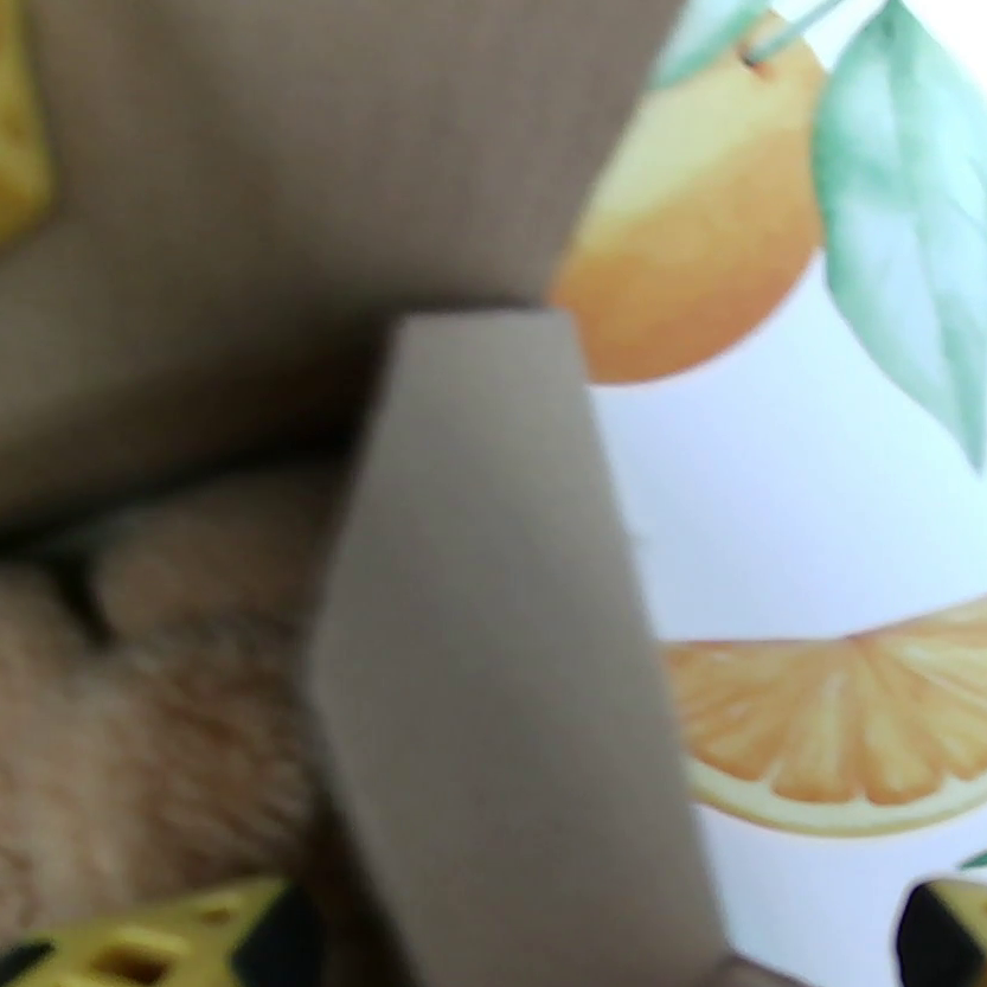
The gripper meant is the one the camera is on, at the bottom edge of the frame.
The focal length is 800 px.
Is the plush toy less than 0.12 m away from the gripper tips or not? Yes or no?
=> Yes
